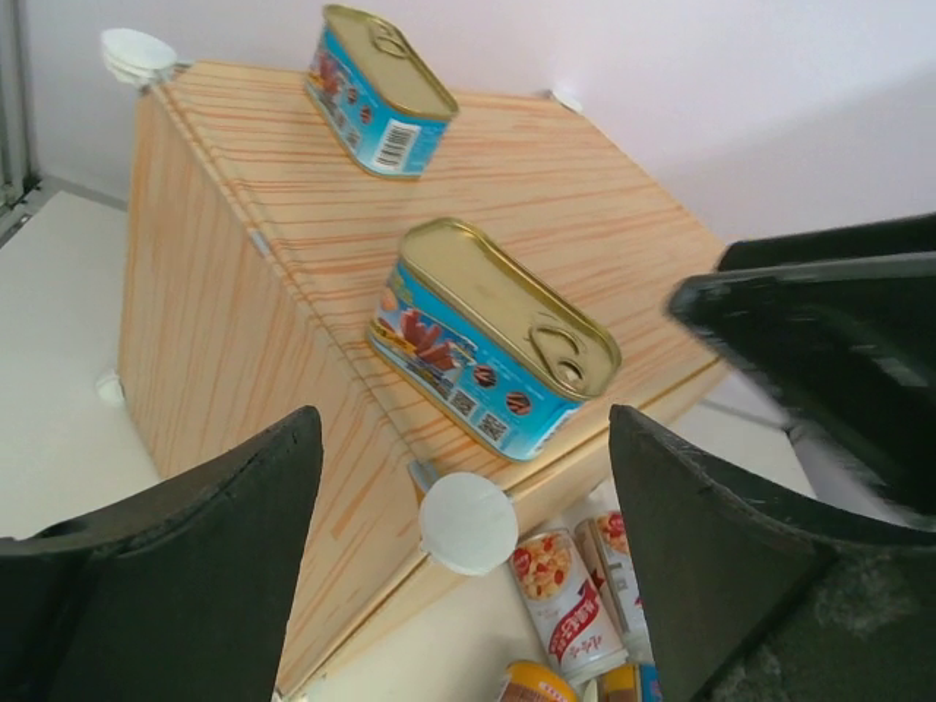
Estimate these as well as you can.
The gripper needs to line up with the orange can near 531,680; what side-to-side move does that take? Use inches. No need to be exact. Right: 2 inches
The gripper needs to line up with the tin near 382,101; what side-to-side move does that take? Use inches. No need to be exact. Left: 2 inches
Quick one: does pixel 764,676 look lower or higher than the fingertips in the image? Lower
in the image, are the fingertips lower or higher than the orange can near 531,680 Higher
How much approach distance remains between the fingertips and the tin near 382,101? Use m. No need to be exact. 0.22 metres
